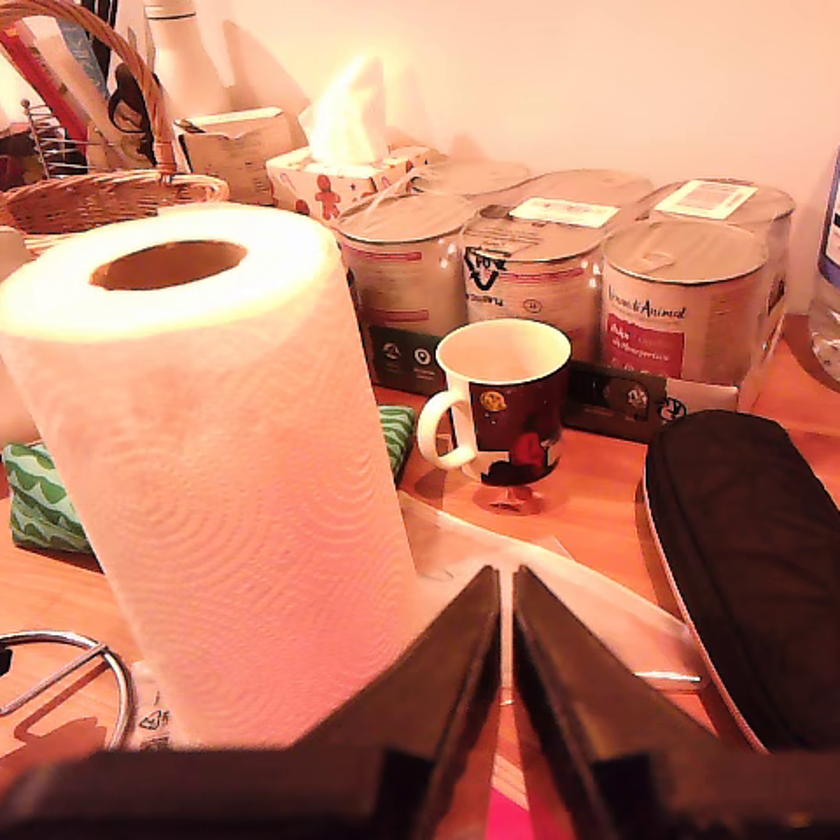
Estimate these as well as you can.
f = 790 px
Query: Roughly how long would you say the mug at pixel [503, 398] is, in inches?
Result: 4.2 in
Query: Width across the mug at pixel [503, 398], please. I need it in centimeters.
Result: 7.6 cm
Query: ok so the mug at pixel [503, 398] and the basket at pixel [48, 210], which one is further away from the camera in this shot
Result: The basket
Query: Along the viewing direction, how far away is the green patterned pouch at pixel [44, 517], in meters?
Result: 0.445 m
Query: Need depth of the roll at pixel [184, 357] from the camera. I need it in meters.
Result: 0.225 m
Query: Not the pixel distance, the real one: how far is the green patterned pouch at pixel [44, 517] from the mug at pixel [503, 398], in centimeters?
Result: 26.6 cm
